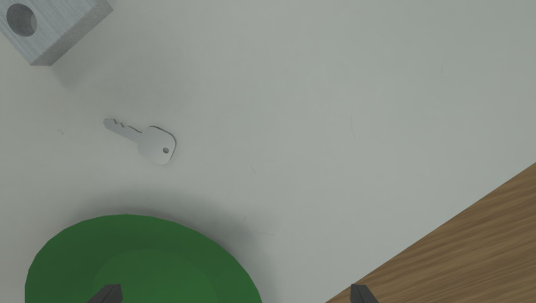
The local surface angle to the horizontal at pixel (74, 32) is 90°.
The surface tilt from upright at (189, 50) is 90°.
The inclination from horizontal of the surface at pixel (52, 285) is 26°.
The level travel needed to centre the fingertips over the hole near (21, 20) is 163 millimetres.
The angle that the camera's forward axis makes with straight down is 17°.
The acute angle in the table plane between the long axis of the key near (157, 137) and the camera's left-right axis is 26°.
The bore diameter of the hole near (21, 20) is 16 millimetres.
